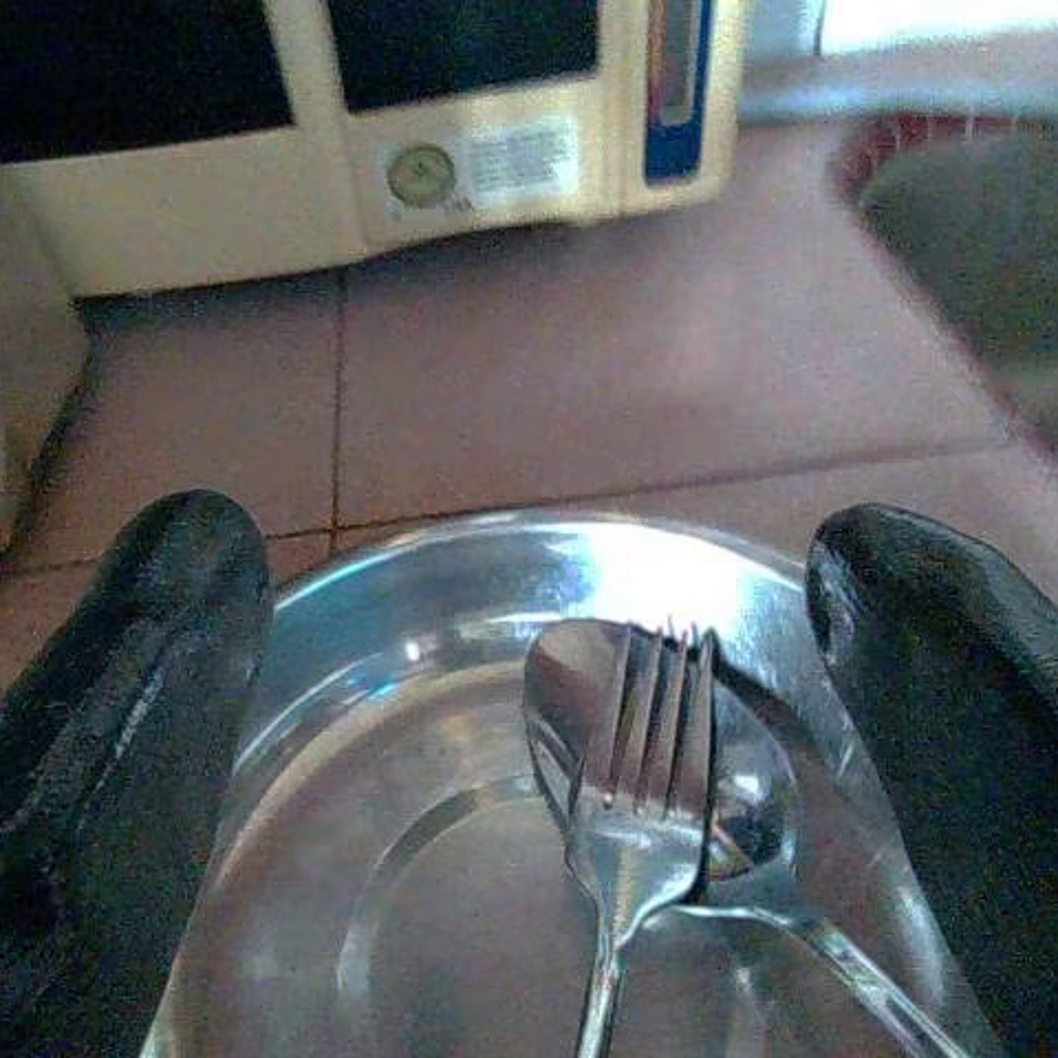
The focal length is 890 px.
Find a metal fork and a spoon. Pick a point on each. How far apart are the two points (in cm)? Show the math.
Metal fork: at (638, 810), depth ≈ 15.8 cm
Spoon: at (757, 816), depth ≈ 15.8 cm
Gap across the image ≈ 2.2 cm
Depth gap = 15.8 − 15.8 = 0.0 cm
Straight-line distance = √(gap across the image² + depth gap²) = √(2.2² + 0.0²) = 2.2 cm
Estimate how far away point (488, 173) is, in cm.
26.2
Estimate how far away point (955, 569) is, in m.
0.084
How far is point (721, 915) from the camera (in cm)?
15.0
